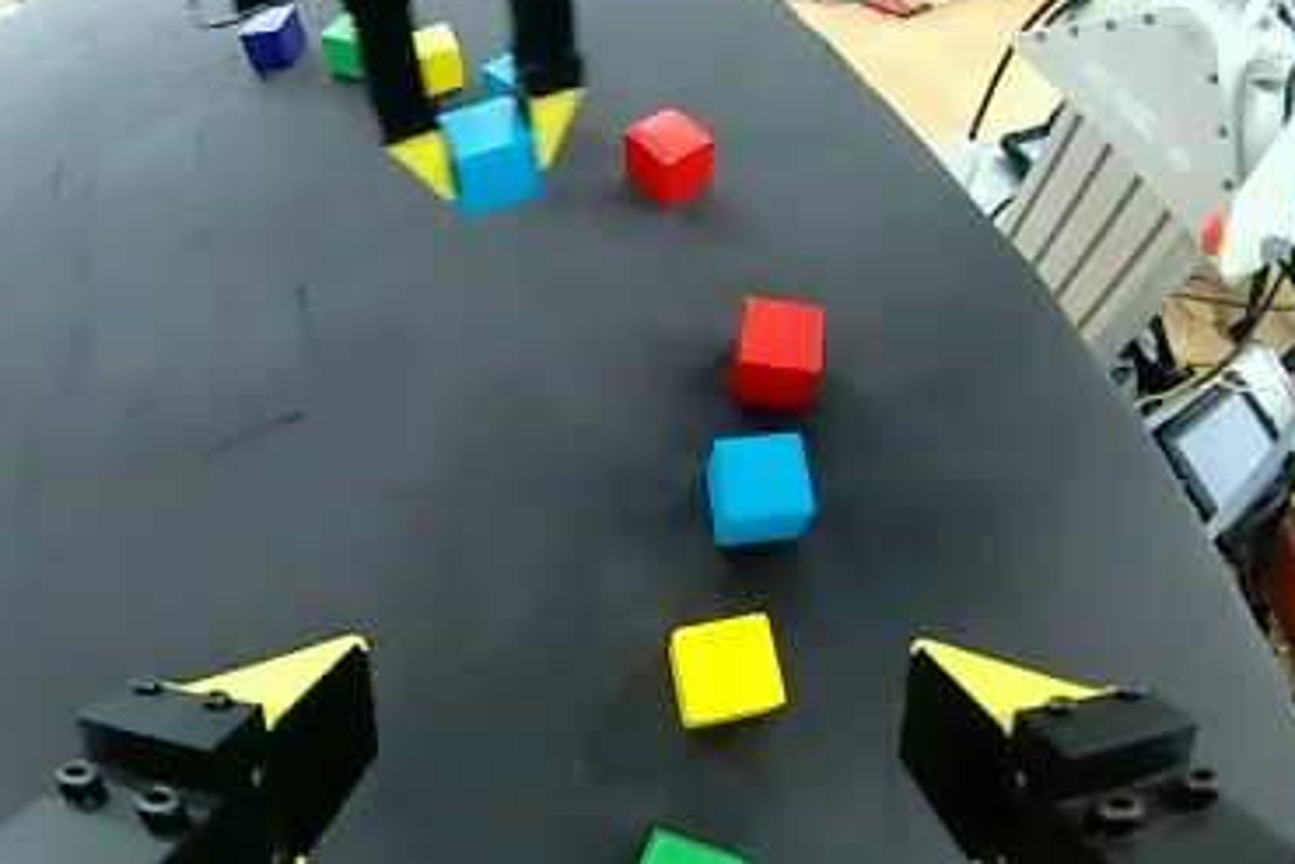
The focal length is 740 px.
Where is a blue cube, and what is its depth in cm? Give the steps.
Location: (761, 480)
Endpoints: (756, 439), (765, 544)
Apparent size = √((765 − 756)² + (544 − 439)²) = 105 px
Physical size ≈ 3.6 cm
Depth = focal length × physical size ÷ apparent size = 740 × 3.6 ÷ 105 = 25.4 cm
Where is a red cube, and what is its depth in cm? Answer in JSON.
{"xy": [666, 148], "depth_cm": 32.3}
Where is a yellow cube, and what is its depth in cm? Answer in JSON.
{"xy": [722, 662], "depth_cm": 21.4}
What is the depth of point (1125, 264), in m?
0.55
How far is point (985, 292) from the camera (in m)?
0.32
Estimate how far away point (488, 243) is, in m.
0.33
